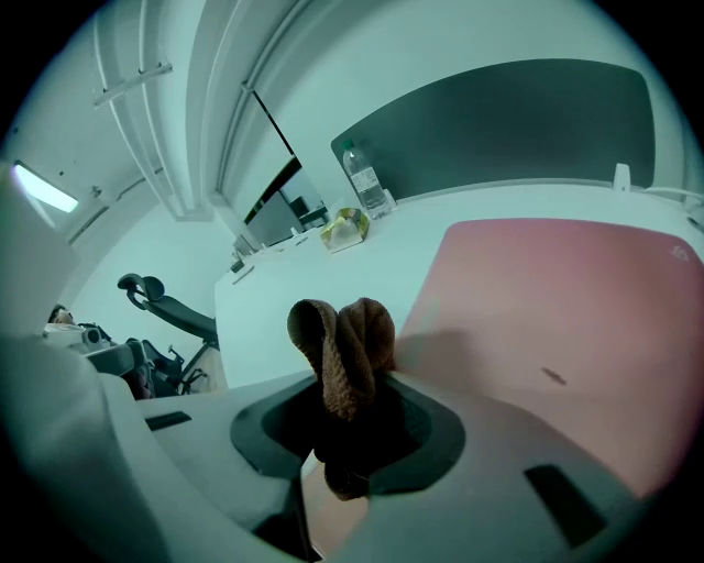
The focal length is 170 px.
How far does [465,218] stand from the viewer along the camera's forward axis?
0.244 meters

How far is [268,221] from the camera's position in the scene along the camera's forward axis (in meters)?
0.945

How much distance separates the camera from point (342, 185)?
81.3 cm

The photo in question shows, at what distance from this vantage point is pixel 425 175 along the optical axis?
0.351m

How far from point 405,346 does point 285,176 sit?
1.552m

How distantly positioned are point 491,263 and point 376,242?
21.6cm

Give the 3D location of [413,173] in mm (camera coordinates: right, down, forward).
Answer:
(155, -285, 363)

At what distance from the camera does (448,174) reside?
0.317 metres

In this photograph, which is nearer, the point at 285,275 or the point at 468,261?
the point at 468,261

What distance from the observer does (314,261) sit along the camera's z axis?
43.1 cm

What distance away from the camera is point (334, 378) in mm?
73

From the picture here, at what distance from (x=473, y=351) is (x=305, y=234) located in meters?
0.811

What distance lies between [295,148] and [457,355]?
3.778 ft

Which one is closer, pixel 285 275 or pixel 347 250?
pixel 347 250

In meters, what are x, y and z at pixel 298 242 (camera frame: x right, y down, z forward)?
(-0.241, -0.192, 0.717)

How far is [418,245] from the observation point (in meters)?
0.252

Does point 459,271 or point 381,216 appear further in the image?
point 381,216
